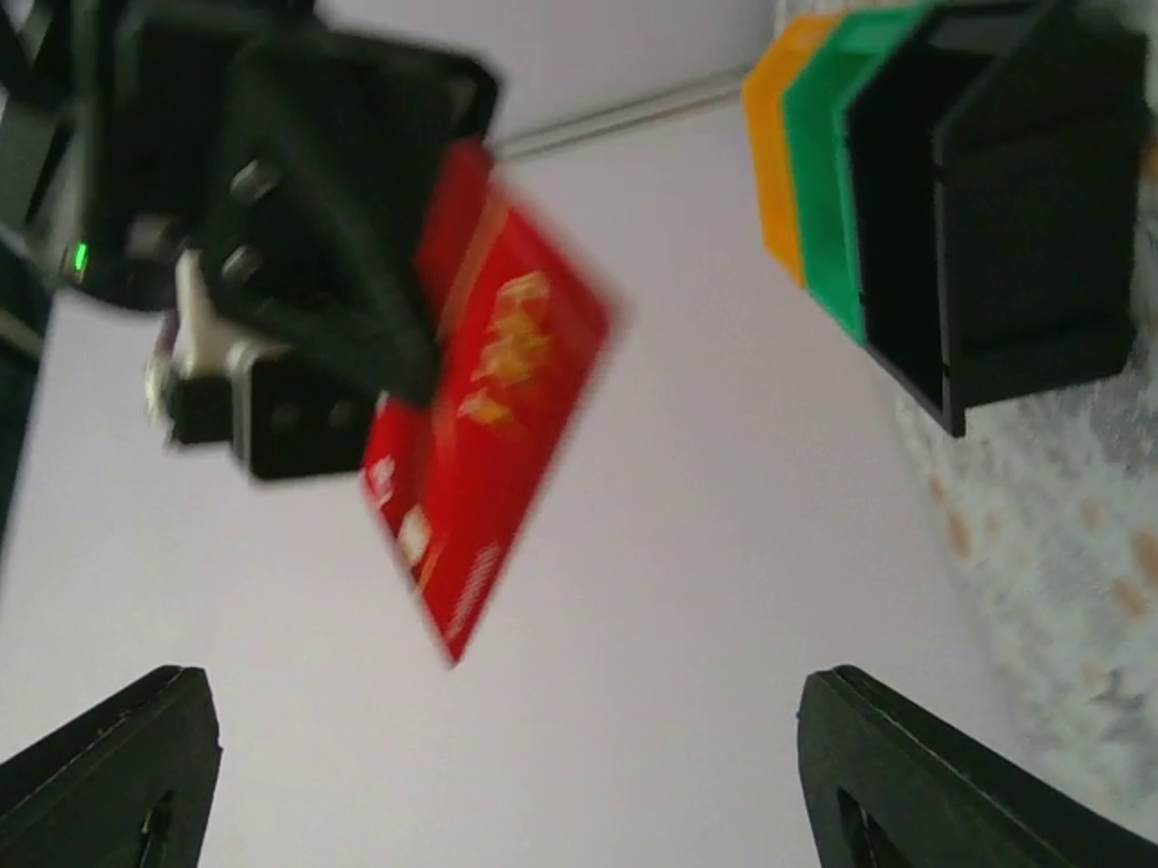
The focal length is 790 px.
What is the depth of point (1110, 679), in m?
0.429
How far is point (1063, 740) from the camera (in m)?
0.502
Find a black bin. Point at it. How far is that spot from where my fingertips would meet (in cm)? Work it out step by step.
Where the fingertips would meet: pixel (512, 714), depth: about 9.5 cm
Black bin: pixel (997, 116), depth: about 30.3 cm
Ahead = object depth - fingertip depth = 30.3 - 9.5 = 20.8 cm
Right of the fingertips: about 19.4 cm
Down from the fingertips: about -15.8 cm
Distance = sqrt(ahead^2 + right^2 + down^2) = sqrt(20.8^2 + 19.4^2 + (-15.8)^2) = 32.5 cm
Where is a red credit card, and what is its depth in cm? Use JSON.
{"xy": [458, 456], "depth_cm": 14.3}
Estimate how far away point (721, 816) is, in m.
0.590
